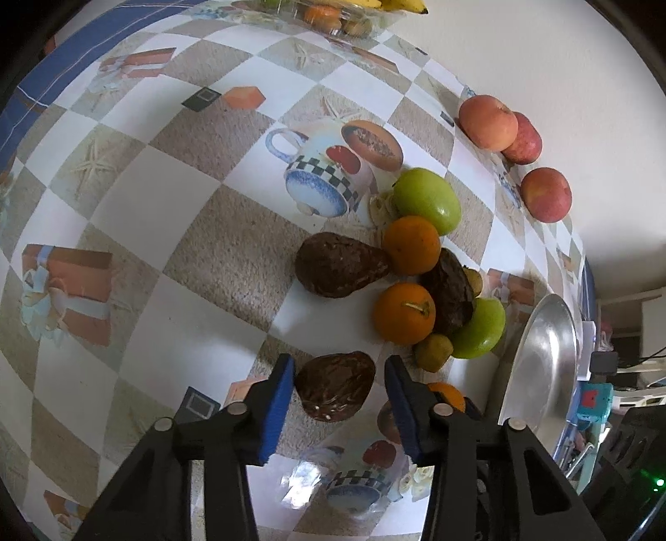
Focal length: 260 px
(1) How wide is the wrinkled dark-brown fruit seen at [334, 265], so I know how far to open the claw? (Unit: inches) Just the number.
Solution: 1.2
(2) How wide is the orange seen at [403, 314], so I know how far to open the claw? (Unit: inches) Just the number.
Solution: 1.3
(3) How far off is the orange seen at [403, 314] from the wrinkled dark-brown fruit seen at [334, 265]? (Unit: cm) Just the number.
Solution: 4.4
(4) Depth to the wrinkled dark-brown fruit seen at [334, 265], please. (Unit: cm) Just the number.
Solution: 11.3
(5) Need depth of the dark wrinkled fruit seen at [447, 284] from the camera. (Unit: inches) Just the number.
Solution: 5.5
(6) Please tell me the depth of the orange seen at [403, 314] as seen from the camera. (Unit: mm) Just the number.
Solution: 127
